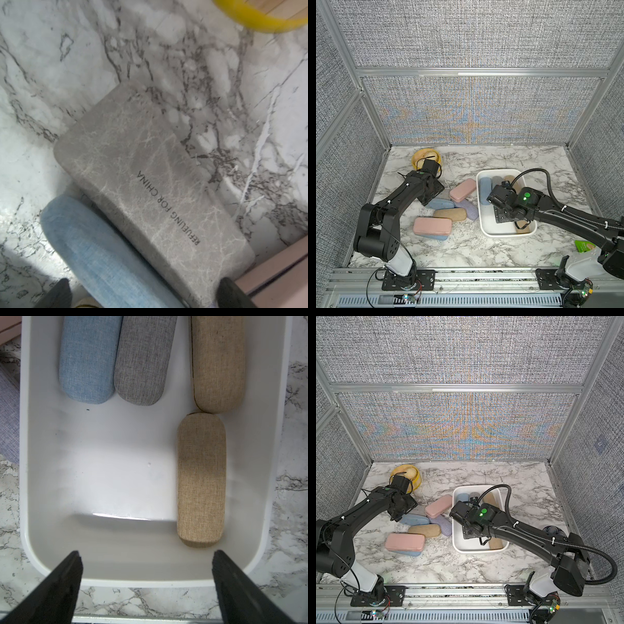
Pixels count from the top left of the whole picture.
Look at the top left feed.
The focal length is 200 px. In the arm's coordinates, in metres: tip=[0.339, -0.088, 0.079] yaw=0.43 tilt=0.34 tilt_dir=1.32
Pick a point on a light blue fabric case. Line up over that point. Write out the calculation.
Light blue fabric case: pixel (111, 265)
Spot straight below the gripper: (133, 266)
Offset right in the picture ≈ -0.012 m
Offset up in the picture ≈ 0.005 m
Picture right, in the arm's axes = (cos(yaw), sin(yaw)) = (cos(0.43), sin(0.43)) = (0.909, 0.417)
Picture up, in the arm's axes = (-sin(yaw), cos(yaw)) = (-0.417, 0.909)
Move = offset right × picture right + offset up × picture up = -0.012 × (0.909, 0.417) + 0.005 × (-0.417, 0.909) = (-0.013, 0.000) m
Goal = tip + move = (0.339, -0.088) + (-0.013, 0.000) = (0.326, -0.088) m
Distance to move = √((-0.013)² + 0.000²) = 0.013 m
Lined up to begin with (within 0.02 m)? 0.013 < 0.02, so yes
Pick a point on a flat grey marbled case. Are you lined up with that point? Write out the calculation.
Flat grey marbled case: pixel (151, 196)
Spot straight below the gripper: (133, 266)
Offset right in the picture ≈ 0.015 m
Offset up in the picture ≈ 0.031 m
Picture right, in the arm's axes = (cos(yaw), sin(yaw)) = (cos(0.43), sin(0.43)) = (0.909, 0.417)
Picture up, in the arm's axes = (-sin(yaw), cos(yaw)) = (-0.417, 0.909)
Move = offset right × picture right + offset up × picture up = 0.015 × (0.909, 0.417) + 0.031 × (-0.417, 0.909) = (0.001, 0.034) m
Goal = tip + move = (0.339, -0.088) + (0.001, 0.034) = (0.340, -0.054) m
Distance to move = √(0.001² + 0.034²) = 0.034 m
Lined up (within 0.02 m)? 0.034 ≥ 0.02, so no
